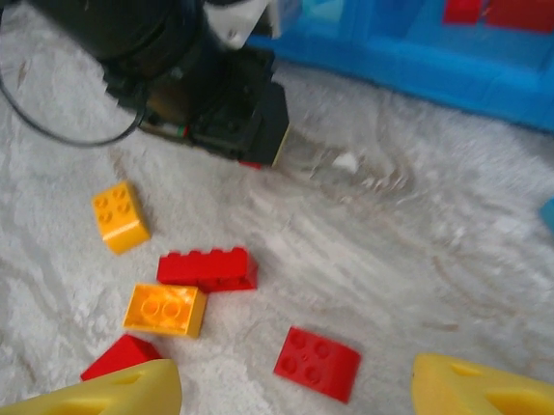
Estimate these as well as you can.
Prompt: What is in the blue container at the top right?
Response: Red pieces

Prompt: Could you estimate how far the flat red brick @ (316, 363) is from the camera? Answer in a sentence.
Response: That's 229 mm.

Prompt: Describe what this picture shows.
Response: Red and yellow-orange toy bricks lie scattered on a grey marbled surface, with a blue container at the top, a dark mechanical device at the upper left and yellow gripper fingers at the bottom edge.

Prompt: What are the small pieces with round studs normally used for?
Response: They are snapped together to build things in play.

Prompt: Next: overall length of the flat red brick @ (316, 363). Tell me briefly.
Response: Around 48 mm, longest side.

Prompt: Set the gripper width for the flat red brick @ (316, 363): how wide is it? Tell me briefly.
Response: Around 31 mm, I'd say.

